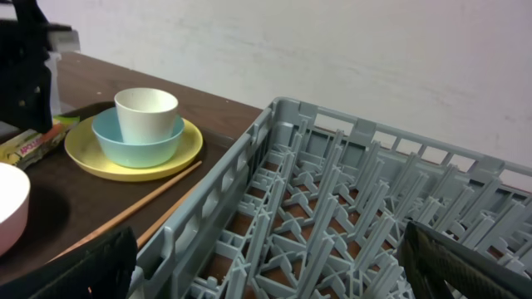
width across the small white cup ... 68 mm
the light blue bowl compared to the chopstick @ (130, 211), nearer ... the chopstick
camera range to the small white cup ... 369 mm
